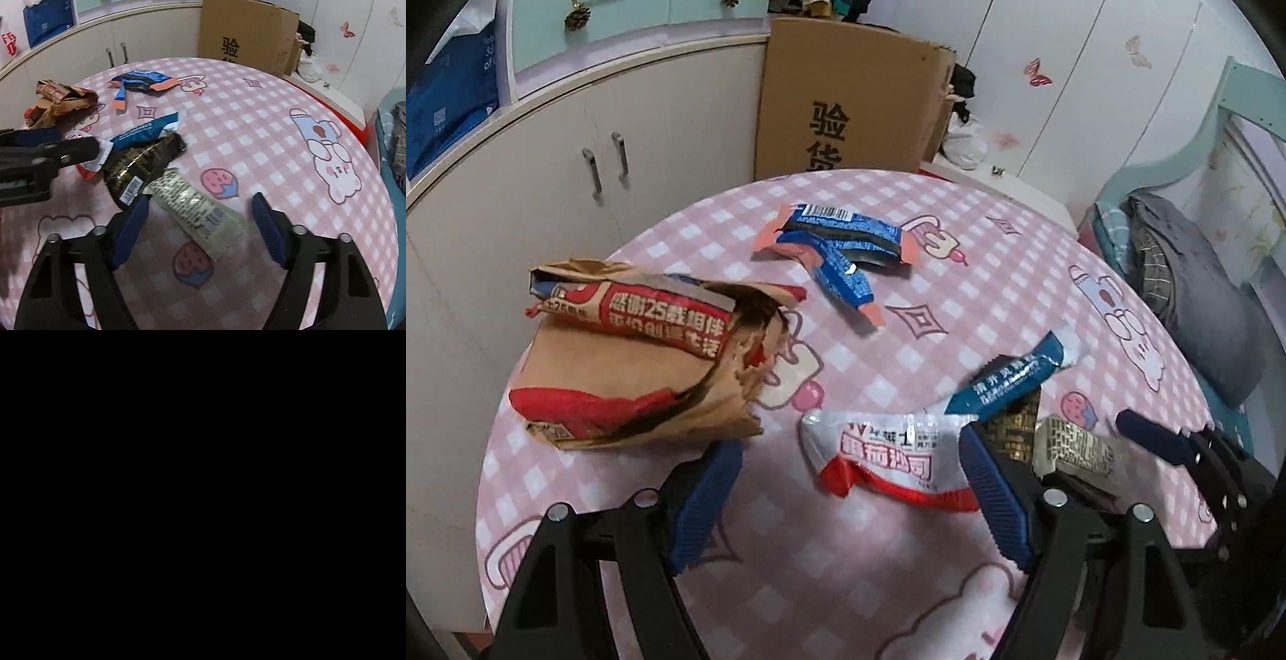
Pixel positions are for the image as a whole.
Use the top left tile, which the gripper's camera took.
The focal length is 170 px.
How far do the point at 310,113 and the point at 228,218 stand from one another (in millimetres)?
195

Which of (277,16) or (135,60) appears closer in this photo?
(277,16)

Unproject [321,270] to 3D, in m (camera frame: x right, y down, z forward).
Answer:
(0.095, 0.088, 0.097)

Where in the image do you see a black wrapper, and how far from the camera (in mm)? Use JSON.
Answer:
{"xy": [139, 166], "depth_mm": 121}

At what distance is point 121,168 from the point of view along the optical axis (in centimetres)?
11.8

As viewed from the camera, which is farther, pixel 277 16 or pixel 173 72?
pixel 277 16

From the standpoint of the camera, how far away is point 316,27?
765 mm

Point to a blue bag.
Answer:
[49, 15]

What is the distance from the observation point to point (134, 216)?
0.297 feet

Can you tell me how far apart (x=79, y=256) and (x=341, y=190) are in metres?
0.217

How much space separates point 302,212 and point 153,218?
0.393ft

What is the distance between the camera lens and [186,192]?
0.392 ft

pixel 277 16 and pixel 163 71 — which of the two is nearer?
pixel 163 71

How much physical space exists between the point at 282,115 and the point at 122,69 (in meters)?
0.266

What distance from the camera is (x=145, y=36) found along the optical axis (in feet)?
1.975

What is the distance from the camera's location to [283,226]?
81 mm

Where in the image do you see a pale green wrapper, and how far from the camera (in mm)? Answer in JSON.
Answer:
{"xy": [196, 208], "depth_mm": 113}

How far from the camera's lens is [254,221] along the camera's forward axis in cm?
12.2

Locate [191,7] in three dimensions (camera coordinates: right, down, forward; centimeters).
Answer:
(-5.9, -81.3, 62.7)

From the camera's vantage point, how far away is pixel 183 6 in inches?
23.60
